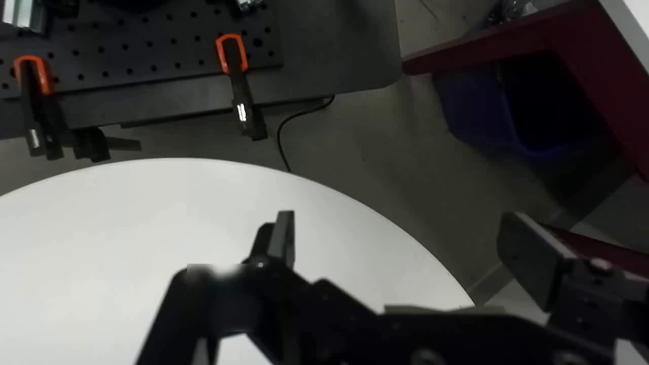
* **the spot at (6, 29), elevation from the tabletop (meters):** 0.028
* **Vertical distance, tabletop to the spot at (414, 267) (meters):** 0.000
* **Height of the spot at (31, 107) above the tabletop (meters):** 0.035
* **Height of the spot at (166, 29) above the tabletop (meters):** 0.015
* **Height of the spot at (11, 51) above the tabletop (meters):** 0.025
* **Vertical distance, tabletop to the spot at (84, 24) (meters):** 0.018
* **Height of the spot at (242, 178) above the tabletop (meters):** 0.000
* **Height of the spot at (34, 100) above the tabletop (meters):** 0.028
